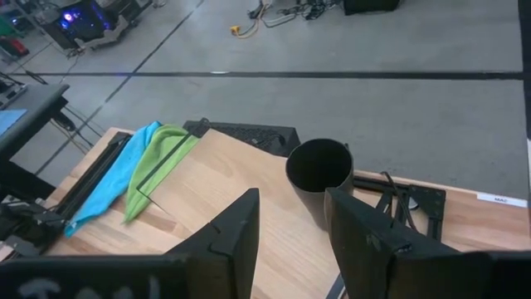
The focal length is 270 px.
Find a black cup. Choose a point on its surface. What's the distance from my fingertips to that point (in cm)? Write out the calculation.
Where the fingertips would meet: at (292, 197), depth ≈ 10.9 cm
Black cup: at (319, 163), depth ≈ 35.3 cm
Forward = object depth - fingertip depth = 35.3 - 10.9 = 24.4 cm
Right of the fingertips ≈ 5.9 cm
Down from the fingertips ≈ -0.3 cm
Total distance = √(forward² + right² + down²) = √(24.4² + 5.9² + (-0.3)²) = 25.1 cm
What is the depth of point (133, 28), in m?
4.583
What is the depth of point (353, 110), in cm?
184.9
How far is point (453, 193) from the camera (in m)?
0.502
